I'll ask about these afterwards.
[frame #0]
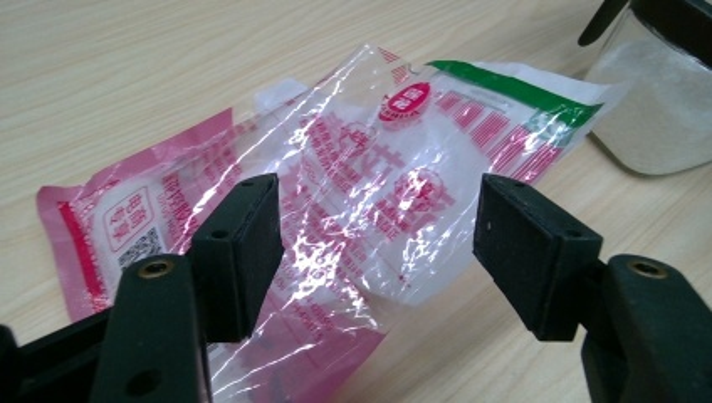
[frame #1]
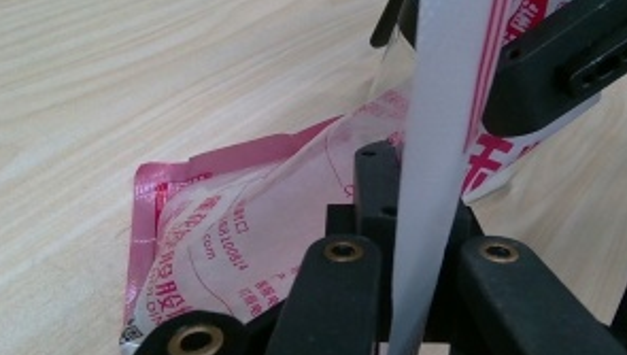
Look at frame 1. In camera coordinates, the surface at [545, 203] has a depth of 9.6 inches.
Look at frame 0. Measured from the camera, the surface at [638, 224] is 7.4 inches away.
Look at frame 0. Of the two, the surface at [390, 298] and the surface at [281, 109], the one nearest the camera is the surface at [390, 298].
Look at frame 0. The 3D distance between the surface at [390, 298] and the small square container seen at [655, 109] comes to 6.4 inches.
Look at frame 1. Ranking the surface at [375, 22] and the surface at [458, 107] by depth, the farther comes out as the surface at [375, 22].
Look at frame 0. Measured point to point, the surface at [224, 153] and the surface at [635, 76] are 8.2 inches apart.
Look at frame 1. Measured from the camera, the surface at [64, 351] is 6.3 inches away.
